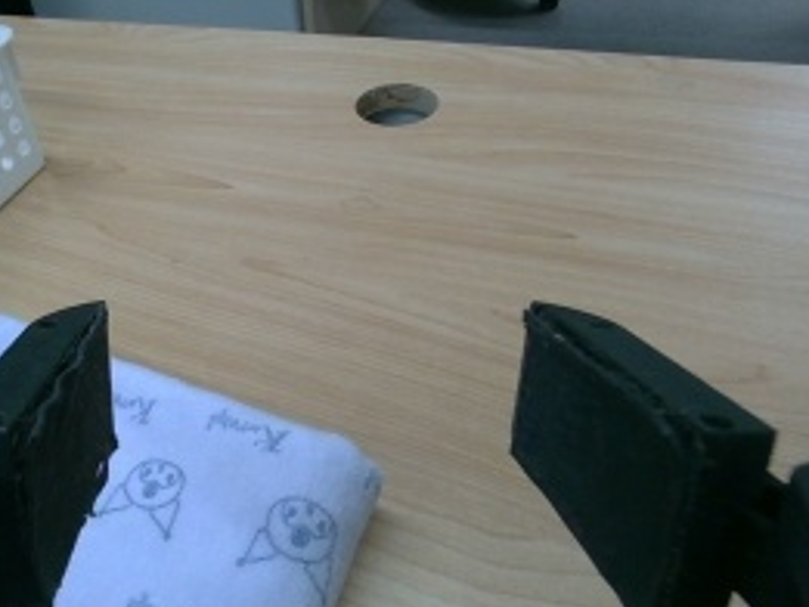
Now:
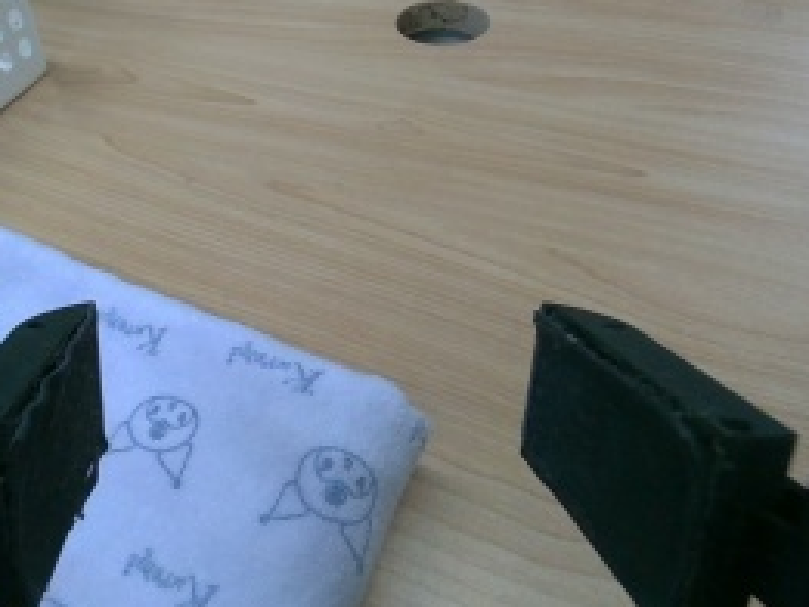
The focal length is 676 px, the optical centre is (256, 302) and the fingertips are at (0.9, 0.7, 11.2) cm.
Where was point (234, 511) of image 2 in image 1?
[216, 557]
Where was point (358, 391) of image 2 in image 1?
[318, 448]
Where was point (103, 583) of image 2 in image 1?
out of view
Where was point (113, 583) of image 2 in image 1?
out of view
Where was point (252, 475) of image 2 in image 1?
[230, 524]
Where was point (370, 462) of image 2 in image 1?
[329, 509]
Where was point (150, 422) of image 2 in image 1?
[143, 483]
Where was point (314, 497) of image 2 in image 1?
[282, 540]
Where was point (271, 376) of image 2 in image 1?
[243, 438]
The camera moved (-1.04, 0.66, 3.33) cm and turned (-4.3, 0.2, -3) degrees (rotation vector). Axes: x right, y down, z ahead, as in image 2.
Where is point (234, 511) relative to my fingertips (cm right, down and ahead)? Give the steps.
Match in image 1: (216, 557)
Lens distortion: small
Corrected for the turn = (216, 557) rotated by (4.3, -0.2, 3) degrees = (203, 498)
Shift in x = 203 - 234 = -31 px
Pixels from centre = 203 - 256 = -53 px
Depth = (focal length × move right - pixels from centre × move ahead) / shift = (676 × (-1.04) - (-53) × 3.33) / (-31) = (-703.04 - (-176.49)) / (-31) = -526.55 / (-31) = 17.0 cm
Right of the camera = (x - centre x) × depth / focal length = (234 - 256) × 17.0 / 676 = -0.6 cm
Down from the camera = (y - centre y) × depth / focal length = (511 - 302) × 17.0 / 676 = 5.3 cm
Offset = (right, down, depth) - fingertips = (-0.6, 5.3, 17.0) - (0.9, 0.7, 11.2) = (-1.5, 4.6, 5.8) cm
Between the fingers? no
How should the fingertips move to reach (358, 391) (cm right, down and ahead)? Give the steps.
Match in image 1: (318, 448)
Lens distortion: small
Corrected for the turn = (318, 448) rotated by (4.3, -0.2, 3) degrees = (309, 399)
Shift in x = 309 - 358 = -49 px
Pixels from centre = 309 - 256 = 53 px
Depth = (focal length × move right - pixels from centre × move ahead) / shift = (676 × (-1.04) - 53 × 3.33) / (-49) = (-703.04 - 176.49) / (-49) = -879.53 / (-49) = 17.9 cm
Right of the camera = (x - centre x) × depth / focal length = (358 - 256) × 17.9 / 676 = 2.7 cm
Down from the camera = (y - centre y) × depth / focal length = (391 - 302) × 17.9 / 676 = 2.4 cm
Offset = (right, down, depth) - fingertips = (2.7, 2.4, 17.9) - (0.9, 0.7, 11.2) = (1.8, 1.7, 6.7) cm
Between the fingers? no
